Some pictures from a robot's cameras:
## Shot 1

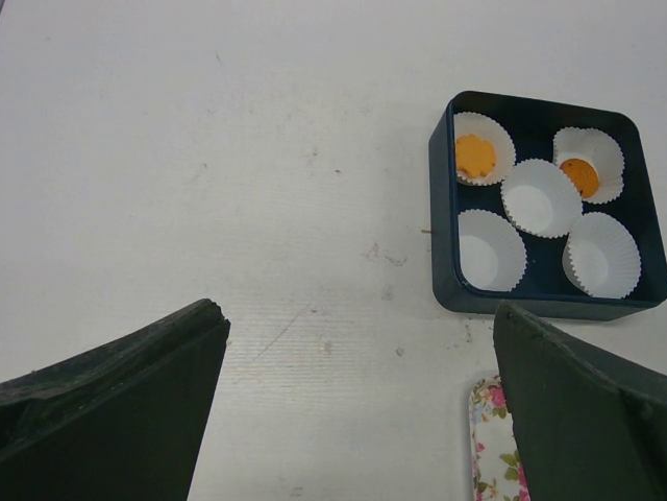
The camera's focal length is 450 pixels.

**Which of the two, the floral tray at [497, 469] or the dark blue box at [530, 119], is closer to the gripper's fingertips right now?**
the floral tray

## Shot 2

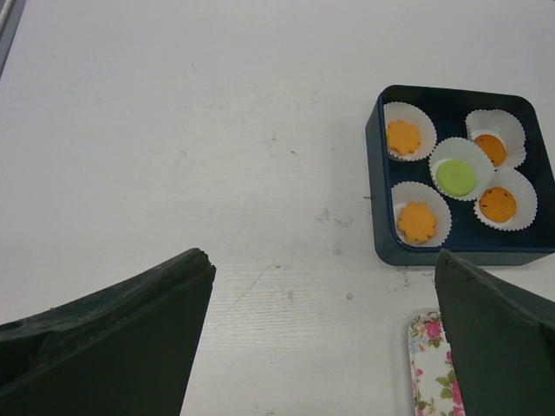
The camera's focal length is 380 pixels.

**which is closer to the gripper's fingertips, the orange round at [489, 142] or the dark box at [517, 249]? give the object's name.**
the dark box

